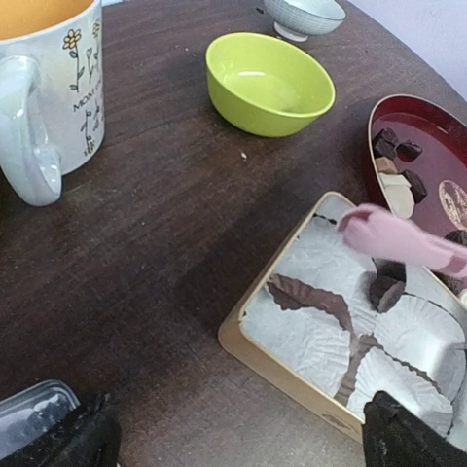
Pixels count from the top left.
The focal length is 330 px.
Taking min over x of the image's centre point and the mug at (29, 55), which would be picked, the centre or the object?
the object
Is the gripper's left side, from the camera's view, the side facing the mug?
yes
